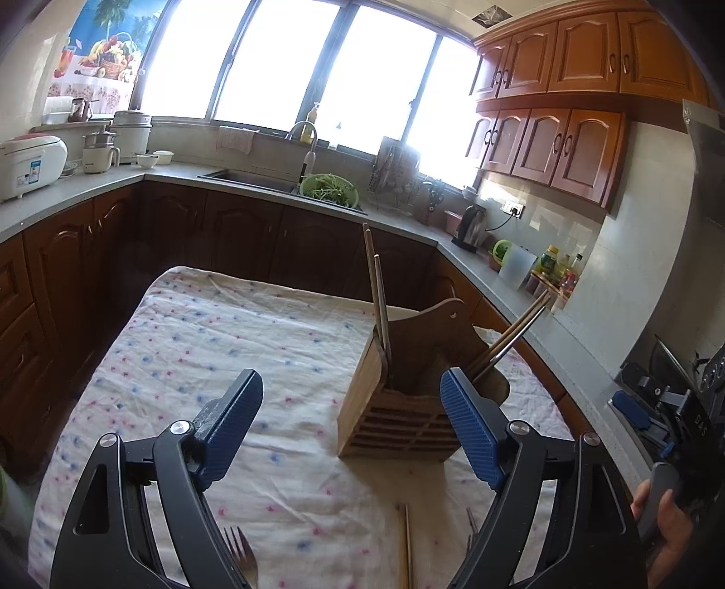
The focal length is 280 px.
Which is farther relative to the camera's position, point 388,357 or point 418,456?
point 418,456

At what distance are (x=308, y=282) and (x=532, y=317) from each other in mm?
1108

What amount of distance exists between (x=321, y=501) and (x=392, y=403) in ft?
0.403

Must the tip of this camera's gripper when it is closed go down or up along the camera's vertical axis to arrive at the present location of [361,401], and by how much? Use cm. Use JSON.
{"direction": "down", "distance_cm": 5.9}

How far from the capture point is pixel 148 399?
23.7cm

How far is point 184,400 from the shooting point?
0.851 feet

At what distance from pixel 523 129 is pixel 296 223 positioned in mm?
1244

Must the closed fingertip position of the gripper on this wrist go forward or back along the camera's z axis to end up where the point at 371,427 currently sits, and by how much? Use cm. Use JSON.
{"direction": "forward", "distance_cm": 11.4}

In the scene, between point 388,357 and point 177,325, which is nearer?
point 388,357

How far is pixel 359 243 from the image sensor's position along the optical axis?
4.010ft

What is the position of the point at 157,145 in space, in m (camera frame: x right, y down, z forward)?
(-1.241, -0.981, 1.294)

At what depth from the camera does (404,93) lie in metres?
1.498

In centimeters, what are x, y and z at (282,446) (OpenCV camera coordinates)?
(-7.0, 15.6, 25.9)

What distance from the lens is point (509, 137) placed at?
114.9 cm

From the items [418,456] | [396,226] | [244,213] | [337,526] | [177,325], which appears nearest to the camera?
[337,526]

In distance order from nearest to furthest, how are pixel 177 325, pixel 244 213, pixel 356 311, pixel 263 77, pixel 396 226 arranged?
pixel 177 325, pixel 356 311, pixel 244 213, pixel 396 226, pixel 263 77

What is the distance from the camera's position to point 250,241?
1163 millimetres

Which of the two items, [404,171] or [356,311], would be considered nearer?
[356,311]

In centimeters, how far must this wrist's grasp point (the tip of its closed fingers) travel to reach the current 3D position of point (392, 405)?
12.1

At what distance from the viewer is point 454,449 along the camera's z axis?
281 millimetres

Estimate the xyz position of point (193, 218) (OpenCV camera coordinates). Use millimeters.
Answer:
(-685, -350, 1068)

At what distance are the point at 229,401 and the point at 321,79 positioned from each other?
1.952m

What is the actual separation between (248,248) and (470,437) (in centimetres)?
122.9

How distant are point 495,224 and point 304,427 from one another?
176.5cm

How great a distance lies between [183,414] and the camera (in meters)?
0.243

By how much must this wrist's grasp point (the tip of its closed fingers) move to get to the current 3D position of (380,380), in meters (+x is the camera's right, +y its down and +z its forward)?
(0.025, 0.031, 0.084)

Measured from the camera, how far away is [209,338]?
358 mm
